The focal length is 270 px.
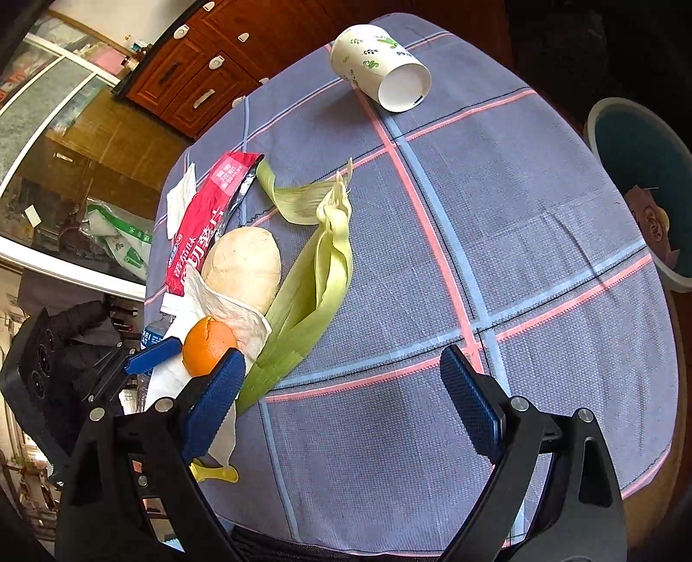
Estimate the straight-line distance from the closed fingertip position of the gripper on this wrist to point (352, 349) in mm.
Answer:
42

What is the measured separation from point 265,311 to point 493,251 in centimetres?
17.2

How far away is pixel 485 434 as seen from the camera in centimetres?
6.6

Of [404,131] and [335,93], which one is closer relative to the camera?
[404,131]

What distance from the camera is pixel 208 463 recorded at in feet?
0.679

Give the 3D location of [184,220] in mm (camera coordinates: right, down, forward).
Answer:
(-204, -75, 295)

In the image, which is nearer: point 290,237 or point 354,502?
point 354,502

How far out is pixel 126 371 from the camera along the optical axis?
0.516 feet

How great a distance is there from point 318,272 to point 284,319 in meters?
0.053

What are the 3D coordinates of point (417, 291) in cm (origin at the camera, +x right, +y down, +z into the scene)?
(4.6, 0.8, 15.9)

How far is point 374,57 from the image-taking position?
0.513ft

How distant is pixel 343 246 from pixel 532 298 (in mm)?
112

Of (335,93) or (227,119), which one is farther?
(227,119)

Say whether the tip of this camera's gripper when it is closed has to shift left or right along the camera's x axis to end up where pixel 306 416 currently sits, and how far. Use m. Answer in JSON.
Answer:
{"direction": "left", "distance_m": 0.027}

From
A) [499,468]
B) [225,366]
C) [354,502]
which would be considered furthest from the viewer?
[354,502]

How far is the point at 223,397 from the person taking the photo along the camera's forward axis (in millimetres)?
89

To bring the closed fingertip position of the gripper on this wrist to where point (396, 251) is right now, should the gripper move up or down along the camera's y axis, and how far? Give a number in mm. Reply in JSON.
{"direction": "up", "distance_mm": 54}

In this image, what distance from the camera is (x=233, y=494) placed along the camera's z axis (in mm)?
186

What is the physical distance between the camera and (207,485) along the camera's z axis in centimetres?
20.5

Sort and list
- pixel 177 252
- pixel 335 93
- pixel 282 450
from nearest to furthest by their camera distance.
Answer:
pixel 282 450
pixel 335 93
pixel 177 252

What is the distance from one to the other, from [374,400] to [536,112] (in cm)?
24.9

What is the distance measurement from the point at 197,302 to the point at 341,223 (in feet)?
0.555

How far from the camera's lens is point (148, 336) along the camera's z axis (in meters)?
0.207

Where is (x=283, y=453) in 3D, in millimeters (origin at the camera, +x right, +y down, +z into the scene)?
(-46, 138, 173)

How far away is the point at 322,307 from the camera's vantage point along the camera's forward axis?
14.2cm

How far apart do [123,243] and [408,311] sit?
1162 millimetres

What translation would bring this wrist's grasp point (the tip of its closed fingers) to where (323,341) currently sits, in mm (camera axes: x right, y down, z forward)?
(-14, 7, 53)
